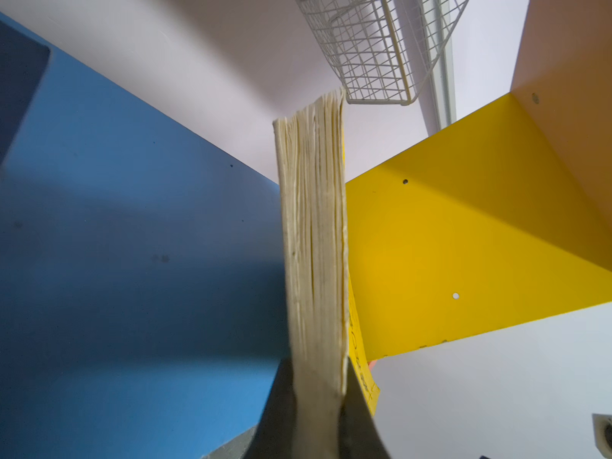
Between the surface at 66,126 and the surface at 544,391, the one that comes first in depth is the surface at 66,126.
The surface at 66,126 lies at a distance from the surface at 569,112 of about 332 millimeters.
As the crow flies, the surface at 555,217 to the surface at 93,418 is 331 millimeters.
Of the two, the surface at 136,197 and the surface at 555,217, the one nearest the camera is the surface at 136,197.
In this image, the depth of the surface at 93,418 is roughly 100 millimeters.
